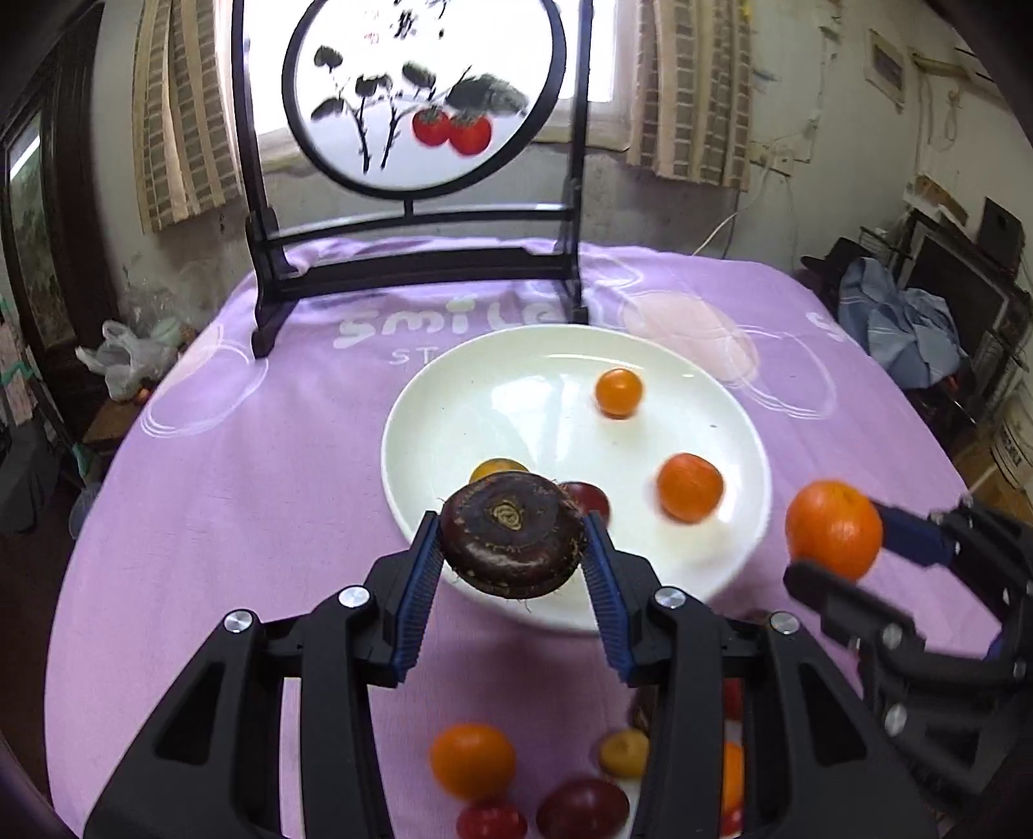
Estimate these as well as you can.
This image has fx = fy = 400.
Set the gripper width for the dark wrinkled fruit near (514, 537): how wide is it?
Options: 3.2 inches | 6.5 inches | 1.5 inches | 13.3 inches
1.5 inches
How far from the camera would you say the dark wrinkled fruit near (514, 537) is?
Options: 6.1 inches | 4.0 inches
4.0 inches
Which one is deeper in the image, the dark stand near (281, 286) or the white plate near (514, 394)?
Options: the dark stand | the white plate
the dark stand
